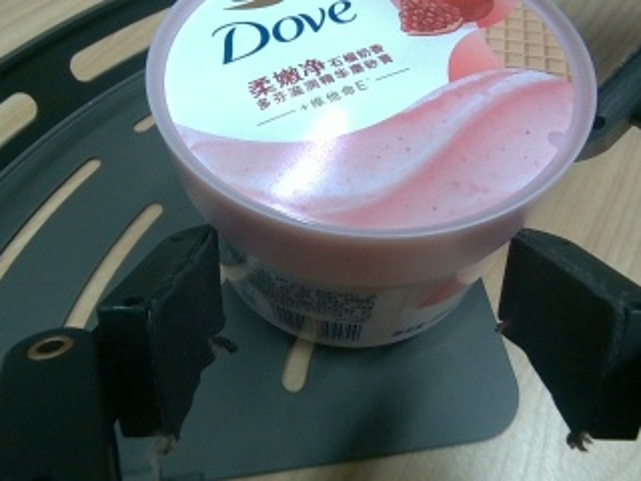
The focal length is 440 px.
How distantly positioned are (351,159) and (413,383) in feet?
0.309

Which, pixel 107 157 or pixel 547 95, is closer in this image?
pixel 547 95

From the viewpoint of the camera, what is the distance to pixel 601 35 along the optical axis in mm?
224

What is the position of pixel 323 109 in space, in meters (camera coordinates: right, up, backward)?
(0.001, 0.023, -0.077)

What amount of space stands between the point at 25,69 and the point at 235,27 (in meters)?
0.138

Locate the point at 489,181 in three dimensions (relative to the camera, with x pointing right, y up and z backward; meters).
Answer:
(0.028, 0.010, -0.070)

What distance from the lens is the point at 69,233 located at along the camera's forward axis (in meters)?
0.174

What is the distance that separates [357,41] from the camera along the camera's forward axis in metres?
0.084

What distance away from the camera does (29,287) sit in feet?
0.535

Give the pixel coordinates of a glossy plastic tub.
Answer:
(369, 151)

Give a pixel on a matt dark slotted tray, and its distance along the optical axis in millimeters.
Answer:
(19, 241), 174 millimeters

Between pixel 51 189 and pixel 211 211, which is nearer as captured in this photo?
pixel 211 211

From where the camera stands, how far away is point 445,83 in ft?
0.260

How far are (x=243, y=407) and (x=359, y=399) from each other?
0.037m

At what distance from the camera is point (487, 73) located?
0.080 meters

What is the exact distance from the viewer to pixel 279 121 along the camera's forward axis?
0.252 ft

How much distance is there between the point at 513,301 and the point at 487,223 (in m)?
0.029

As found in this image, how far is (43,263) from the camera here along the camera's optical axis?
16.8 centimetres
